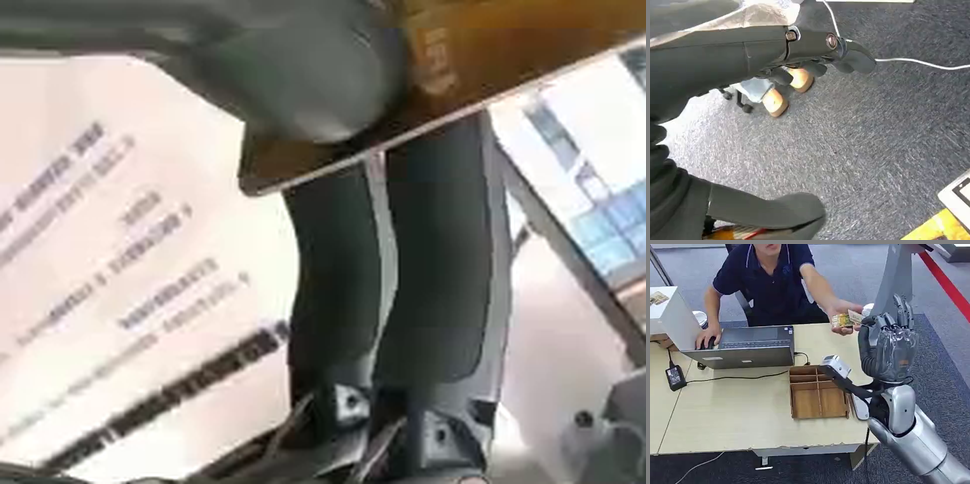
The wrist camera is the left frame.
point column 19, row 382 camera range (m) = 4.06
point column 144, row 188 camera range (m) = 3.58
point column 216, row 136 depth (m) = 3.40
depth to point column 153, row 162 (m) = 3.54
